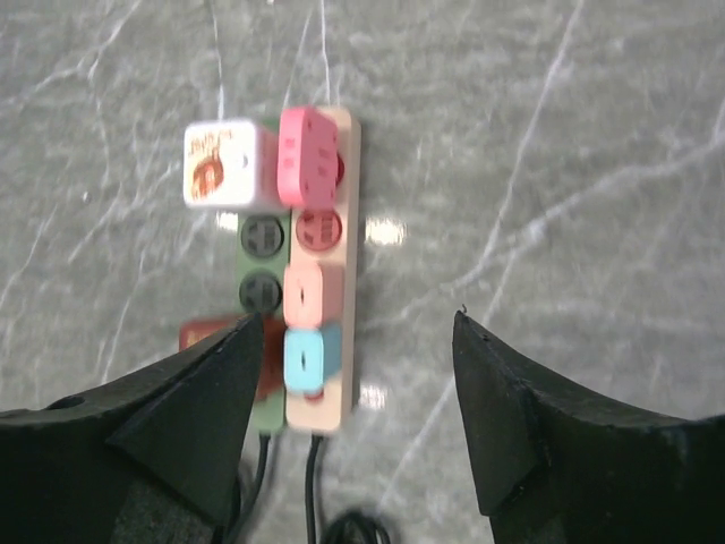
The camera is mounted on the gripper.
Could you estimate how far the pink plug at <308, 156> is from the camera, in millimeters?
Roughly 289mm
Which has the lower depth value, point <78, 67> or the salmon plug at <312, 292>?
The salmon plug at <312, 292>
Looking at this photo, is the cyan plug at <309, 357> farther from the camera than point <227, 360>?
Yes
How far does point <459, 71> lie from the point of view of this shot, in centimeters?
Roughly 34.3cm
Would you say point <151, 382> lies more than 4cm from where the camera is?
Yes
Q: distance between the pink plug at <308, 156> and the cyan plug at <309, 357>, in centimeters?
Roughly 13.2cm
